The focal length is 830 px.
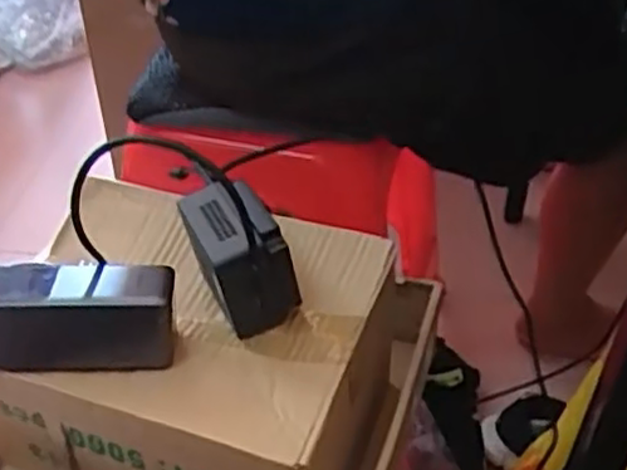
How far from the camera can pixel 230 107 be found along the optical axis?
28.36 inches

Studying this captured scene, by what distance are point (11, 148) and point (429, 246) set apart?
82.9cm

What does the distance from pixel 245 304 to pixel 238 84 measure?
0.237 metres

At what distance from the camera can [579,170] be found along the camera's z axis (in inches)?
35.56

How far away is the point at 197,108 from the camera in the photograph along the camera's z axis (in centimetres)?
73.4

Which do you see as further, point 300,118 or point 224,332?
point 300,118

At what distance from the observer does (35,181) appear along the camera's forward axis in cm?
150.1

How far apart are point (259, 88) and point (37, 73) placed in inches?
41.93

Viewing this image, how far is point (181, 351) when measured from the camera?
534mm

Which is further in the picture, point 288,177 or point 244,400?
point 288,177

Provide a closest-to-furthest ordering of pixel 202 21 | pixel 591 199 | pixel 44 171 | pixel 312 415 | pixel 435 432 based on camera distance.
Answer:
pixel 312 415 < pixel 202 21 < pixel 435 432 < pixel 591 199 < pixel 44 171

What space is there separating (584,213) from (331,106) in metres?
0.411

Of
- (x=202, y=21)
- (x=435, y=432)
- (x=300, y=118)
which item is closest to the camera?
(x=202, y=21)

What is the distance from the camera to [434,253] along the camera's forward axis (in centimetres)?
120.1

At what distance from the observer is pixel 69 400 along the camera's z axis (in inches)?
19.48

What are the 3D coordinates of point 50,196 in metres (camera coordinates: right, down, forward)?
(-0.474, -0.069, 1.484)

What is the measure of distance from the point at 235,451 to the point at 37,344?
141 millimetres

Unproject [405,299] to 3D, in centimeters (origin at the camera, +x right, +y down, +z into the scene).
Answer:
(7.7, 5.4, 70.3)

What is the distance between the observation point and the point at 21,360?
498 millimetres

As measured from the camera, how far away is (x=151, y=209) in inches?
24.62

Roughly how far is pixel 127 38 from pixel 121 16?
1.03 inches

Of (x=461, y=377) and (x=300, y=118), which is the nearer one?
(x=300, y=118)

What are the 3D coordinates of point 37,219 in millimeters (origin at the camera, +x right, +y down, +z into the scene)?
(-503, -29, 1493)
